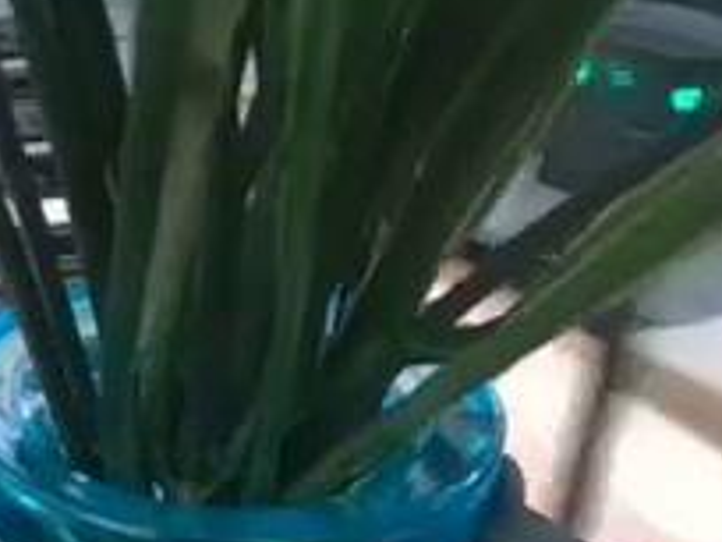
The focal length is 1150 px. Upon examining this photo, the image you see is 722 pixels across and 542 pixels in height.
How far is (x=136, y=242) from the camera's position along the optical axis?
77mm

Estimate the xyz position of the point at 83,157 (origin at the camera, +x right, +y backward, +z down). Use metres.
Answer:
(-0.019, -0.076, -0.008)

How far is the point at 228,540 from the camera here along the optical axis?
0.079 meters

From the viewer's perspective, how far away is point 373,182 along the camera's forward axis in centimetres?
7.7

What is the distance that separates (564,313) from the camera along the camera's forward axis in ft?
0.265

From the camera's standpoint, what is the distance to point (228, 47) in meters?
0.071

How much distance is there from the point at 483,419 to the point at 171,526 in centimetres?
2.7

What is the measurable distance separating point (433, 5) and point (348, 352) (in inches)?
0.94

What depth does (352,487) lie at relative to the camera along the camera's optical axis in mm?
85

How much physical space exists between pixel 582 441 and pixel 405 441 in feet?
0.756

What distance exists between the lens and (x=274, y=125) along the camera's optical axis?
0.244 feet

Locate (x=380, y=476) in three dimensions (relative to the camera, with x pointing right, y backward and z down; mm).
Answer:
(1, -86, 15)

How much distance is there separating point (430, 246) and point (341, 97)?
12 millimetres

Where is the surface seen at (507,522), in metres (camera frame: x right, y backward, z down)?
(0.011, -0.091, 0.019)

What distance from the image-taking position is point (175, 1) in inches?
2.80

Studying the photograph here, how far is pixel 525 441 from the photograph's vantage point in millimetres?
545

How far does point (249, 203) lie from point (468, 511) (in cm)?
2.9
